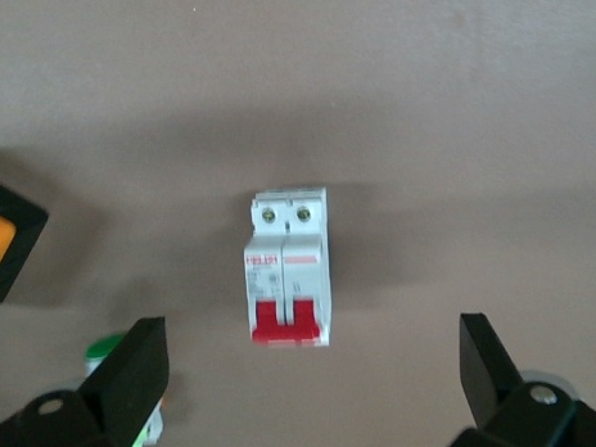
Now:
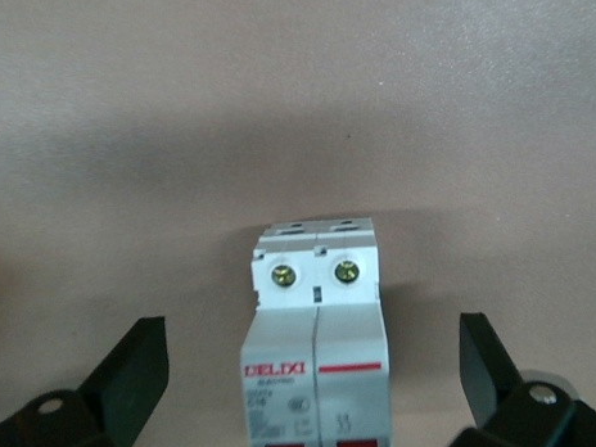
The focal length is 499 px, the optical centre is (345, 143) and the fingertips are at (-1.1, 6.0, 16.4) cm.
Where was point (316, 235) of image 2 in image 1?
[288, 194]
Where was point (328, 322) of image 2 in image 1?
[292, 240]
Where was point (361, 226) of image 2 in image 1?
[317, 191]
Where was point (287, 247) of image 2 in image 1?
[271, 200]
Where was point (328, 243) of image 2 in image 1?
[294, 198]
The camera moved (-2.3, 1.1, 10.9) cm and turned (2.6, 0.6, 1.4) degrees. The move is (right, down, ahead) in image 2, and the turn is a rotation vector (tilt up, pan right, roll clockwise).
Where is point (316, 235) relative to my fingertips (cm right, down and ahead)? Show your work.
Same point in image 1: (288, 194)
Lens distortion: small
With the camera's turn undone = (288, 194) rotated by (-2.6, -0.6, -1.4) degrees = (284, 219)
Disparity in x = 284 - 316 = -32 px
Pixels from centre = 284 - 345 = -61 px
Depth = (focal length * move right - pixels from centre * move ahead) / disparity = (499 * (-2.3) - (-61) * 10.9) / (-32) = (-1147.7 - (-664.9)) / (-32) = -482.8 / (-32) = 15.1 cm
Right of the camera = (x - centre x) * depth / focal length = (316 - 345) * 15.1 / 499 = -0.9 cm
Down from the camera = (y - centre y) * depth / focal length = (235 - 143) * 15.1 / 499 = 2.8 cm
From the fingertips = (right, down, depth) - fingertips = (-0.9, 2.8, 15.1) - (-1.1, 6.0, 16.4) = (0.2, -3.2, -1.3) cm
Would the fingertips close on that exact spot? no
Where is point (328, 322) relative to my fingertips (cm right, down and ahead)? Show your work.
Same point in image 1: (292, 240)
Lens distortion: small
With the camera's turn undone = (292, 240) rotated by (-2.6, -0.6, -1.4) degrees = (289, 265)
Disparity in y = 265 - 322 = -57 px
Pixels from centre = 265 - 143 = 122 px
Depth = (focal length * move down - pixels from centre * move ahead) / disparity = (499 * 1.1 - 122 * 10.9) / (-57) = (548.9 - 1329.8) / (-57) = -780.9 / (-57) = 13.7 cm
Right of the camera = (x - centre x) * depth / focal length = (328 - 345) * 13.7 / 499 = -0.5 cm
Down from the camera = (y - centre y) * depth / focal length = (322 - 143) * 13.7 / 499 = 4.9 cm
From the fingertips = (right, down, depth) - fingertips = (-0.5, 4.9, 13.7) - (-1.1, 6.0, 16.4) = (0.6, -1.1, -2.7) cm
Would the fingertips close on that exact spot? maybe
